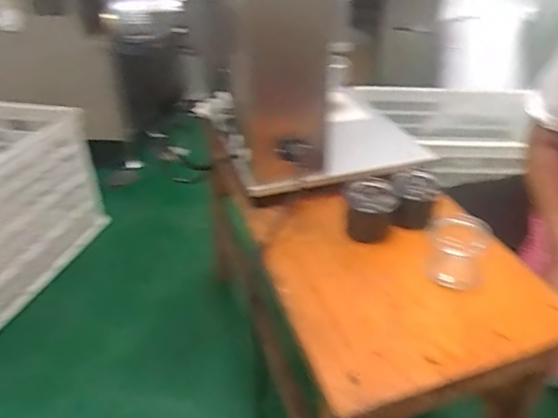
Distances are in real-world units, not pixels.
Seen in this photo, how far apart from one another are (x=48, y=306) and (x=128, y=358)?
0.276 meters

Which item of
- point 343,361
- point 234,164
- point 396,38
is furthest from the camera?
point 396,38

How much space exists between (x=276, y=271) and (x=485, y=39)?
5.592ft

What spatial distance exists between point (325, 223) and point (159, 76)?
910mm

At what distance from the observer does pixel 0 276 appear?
1073 mm

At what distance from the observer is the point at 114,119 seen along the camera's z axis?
148.3 cm

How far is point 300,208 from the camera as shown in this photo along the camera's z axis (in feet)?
2.106

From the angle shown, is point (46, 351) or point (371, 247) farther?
point (46, 351)

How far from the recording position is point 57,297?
114.9cm

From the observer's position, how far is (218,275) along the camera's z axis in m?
1.157

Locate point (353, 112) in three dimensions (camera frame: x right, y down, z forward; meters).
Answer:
(0.142, -0.181, 0.862)

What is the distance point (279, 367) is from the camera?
0.765 m

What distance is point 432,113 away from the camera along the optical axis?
56.80 inches

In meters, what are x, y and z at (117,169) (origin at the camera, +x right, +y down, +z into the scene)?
(-0.527, -0.133, 1.611)

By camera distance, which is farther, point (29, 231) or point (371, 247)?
point (29, 231)

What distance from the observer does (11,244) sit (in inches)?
43.50

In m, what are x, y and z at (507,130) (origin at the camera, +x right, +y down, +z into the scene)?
(0.733, -0.252, 1.419)

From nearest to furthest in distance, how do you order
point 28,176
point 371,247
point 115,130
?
point 371,247 < point 28,176 < point 115,130

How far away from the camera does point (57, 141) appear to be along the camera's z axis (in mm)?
1162

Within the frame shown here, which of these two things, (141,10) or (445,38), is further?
(445,38)

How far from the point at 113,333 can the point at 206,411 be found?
0.322 metres

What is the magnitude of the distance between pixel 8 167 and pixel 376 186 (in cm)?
84.4

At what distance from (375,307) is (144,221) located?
0.989 m
